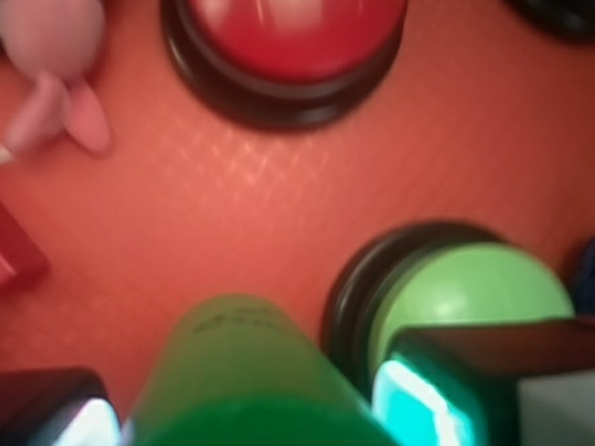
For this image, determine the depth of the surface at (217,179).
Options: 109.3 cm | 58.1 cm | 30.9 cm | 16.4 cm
16.4 cm
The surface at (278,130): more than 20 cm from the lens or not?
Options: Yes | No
No
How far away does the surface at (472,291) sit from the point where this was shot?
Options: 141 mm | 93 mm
141 mm
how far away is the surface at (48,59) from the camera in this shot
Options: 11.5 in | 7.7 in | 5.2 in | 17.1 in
5.2 in
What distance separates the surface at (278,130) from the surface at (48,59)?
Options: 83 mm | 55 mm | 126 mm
83 mm
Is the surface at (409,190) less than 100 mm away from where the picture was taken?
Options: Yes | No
No
